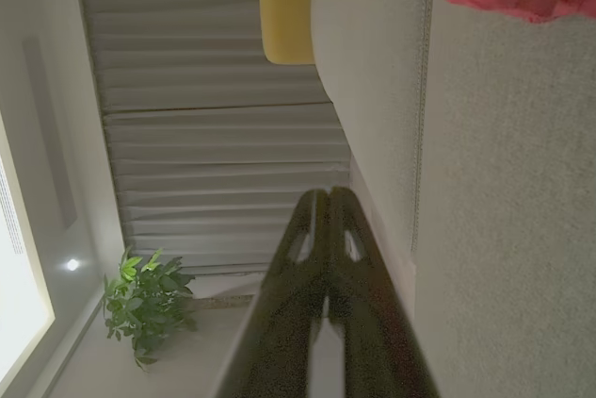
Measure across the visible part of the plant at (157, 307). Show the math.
Physical span ≈ 58.6 cm
Edge pixels: (107, 311), (186, 306)
Apparent span = √((186 - 107)² + (311 - 306)²) = 79 px
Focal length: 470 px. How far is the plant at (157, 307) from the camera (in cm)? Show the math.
Depth = focal length × physical span / apparent span = 470 × 58.6 / 79 = 348.6 cm
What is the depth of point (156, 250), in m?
4.215
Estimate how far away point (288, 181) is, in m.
4.105
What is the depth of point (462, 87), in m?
0.299
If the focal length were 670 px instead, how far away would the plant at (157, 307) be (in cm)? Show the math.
Depth = focal length × physical span / apparent span = 670 × 58.6 / 79 = 497.0 cm
